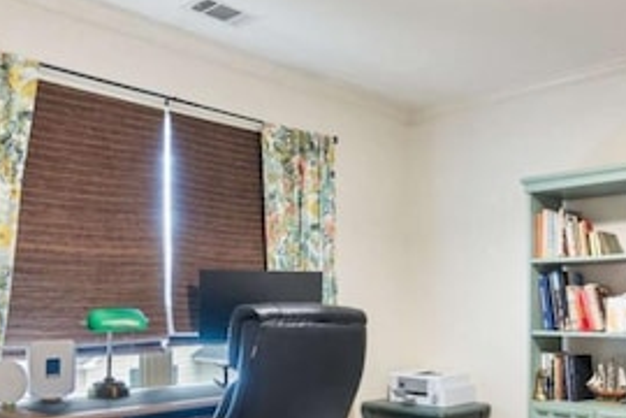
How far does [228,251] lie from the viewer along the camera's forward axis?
3.63 meters

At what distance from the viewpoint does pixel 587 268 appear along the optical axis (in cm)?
359

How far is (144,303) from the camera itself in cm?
325

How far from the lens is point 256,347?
2.10 meters

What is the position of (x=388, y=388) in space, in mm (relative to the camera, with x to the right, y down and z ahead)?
(485, 1149, 4135)

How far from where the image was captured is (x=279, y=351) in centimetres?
214

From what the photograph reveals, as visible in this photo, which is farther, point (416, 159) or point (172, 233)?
point (416, 159)

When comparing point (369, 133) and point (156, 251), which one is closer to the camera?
point (156, 251)

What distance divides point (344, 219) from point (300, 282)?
83 centimetres

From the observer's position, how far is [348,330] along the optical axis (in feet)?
7.55

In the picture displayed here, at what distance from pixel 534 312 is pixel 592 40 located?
4.55 feet

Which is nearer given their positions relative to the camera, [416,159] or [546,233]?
[546,233]

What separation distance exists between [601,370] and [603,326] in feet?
0.85

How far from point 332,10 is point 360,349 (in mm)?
1612

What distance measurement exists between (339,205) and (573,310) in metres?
1.54

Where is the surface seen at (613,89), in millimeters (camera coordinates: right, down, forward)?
(1651, -637, 3690)

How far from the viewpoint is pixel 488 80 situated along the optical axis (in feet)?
13.2

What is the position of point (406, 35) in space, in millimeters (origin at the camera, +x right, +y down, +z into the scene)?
(478, -820, 3454)

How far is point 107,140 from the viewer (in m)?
3.27

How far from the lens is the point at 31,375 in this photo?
2.50 m

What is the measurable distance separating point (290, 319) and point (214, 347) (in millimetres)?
1271
